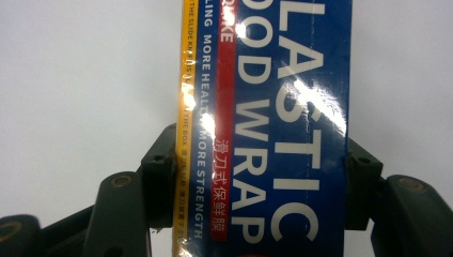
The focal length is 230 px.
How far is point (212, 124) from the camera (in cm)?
6.3
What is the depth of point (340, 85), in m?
0.063
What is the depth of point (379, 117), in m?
0.148
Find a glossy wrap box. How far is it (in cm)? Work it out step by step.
Location: (262, 140)
Endpoints: (178, 125), (346, 131)
Apparent span = √((346 - 178)² + (131 - 125)²) = 168 px
True span ≈ 4.6 cm
Depth = focal length × true span / apparent span = 230 × 4.6 / 168 = 6.3 cm
